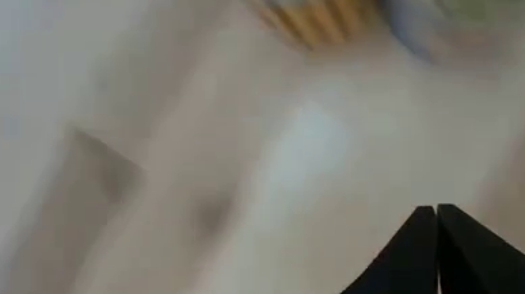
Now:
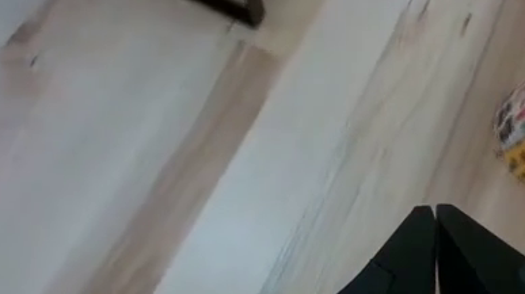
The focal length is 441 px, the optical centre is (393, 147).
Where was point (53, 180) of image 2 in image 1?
out of view
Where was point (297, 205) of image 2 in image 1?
[5, 47]
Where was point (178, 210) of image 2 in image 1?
out of view
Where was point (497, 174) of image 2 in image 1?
[245, 28]
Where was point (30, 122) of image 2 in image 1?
out of view
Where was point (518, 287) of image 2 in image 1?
on the gripper
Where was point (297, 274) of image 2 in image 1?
out of view
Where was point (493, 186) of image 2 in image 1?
[237, 43]
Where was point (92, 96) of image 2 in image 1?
out of view
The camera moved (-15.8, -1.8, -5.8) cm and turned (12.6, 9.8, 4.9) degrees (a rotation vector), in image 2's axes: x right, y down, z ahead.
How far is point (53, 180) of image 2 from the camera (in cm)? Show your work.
In image 1: out of view, so can't triangulate
Depth ≈ 21.0 cm
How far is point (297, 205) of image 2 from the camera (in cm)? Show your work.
In image 1: (5, 47)
Lens distortion: too large to triangulate
Depth ≈ 22.4 cm
